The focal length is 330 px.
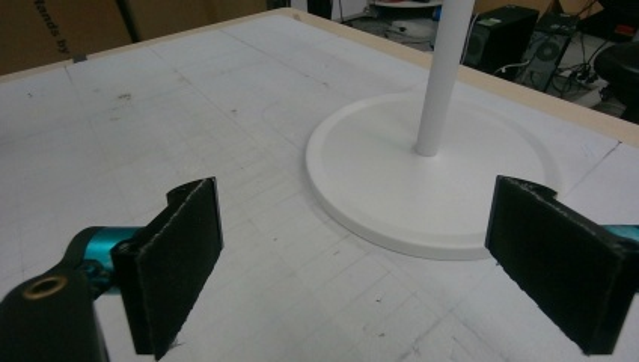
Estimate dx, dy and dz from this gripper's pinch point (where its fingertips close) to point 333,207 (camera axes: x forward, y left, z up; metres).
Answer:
(0.125, -0.002, -0.013)

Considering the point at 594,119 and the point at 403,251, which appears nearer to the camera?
the point at 403,251

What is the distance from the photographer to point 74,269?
0.219 ft

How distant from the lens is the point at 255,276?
0.682 ft

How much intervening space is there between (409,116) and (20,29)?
1.049 metres

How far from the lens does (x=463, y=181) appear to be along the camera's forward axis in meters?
0.249

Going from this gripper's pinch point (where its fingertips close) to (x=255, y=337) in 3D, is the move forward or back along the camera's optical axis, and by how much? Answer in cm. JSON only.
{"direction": "forward", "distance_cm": 6.6}

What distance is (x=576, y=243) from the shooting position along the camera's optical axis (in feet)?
0.222

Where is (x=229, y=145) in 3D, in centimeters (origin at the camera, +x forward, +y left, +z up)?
(31.9, 8.7, 3.4)

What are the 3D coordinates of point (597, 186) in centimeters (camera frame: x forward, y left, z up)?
(25.5, -21.8, -0.4)

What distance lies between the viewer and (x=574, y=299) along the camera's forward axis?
2.68 inches

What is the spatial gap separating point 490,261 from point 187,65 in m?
0.458

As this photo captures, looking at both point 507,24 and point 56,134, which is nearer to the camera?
point 56,134

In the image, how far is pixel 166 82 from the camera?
437mm

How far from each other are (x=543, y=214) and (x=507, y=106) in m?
0.325

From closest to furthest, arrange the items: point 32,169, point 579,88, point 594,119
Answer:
point 32,169
point 594,119
point 579,88

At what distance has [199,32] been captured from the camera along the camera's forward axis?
0.589 metres

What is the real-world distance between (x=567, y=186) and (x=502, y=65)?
1599 millimetres

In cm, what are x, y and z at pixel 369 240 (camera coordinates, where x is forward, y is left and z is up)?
(22.3, -3.5, -4.1)

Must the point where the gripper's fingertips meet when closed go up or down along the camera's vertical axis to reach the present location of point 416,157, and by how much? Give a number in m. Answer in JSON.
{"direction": "up", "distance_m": 0.026}

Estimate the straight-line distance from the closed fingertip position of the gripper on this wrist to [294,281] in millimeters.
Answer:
110

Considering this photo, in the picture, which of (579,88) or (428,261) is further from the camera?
(579,88)

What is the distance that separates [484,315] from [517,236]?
0.121 metres

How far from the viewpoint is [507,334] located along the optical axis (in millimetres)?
174

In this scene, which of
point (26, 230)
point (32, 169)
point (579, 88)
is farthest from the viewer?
point (579, 88)

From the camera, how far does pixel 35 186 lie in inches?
11.16

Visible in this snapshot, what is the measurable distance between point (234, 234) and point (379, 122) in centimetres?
17.3
